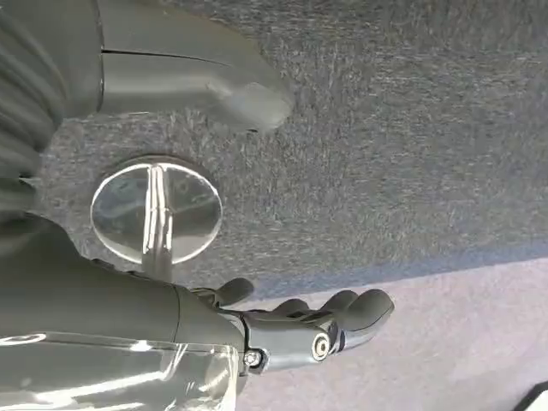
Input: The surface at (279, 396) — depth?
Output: Its depth is about 1.77 meters.
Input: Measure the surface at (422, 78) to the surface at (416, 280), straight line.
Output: They're about 0.84 meters apart.
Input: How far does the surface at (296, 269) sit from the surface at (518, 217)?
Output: Best guess: 0.88 meters.
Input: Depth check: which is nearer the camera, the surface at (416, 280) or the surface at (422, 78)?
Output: It looks like the surface at (422, 78) is nearer.
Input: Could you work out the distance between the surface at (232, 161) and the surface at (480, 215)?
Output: Around 0.94 meters.
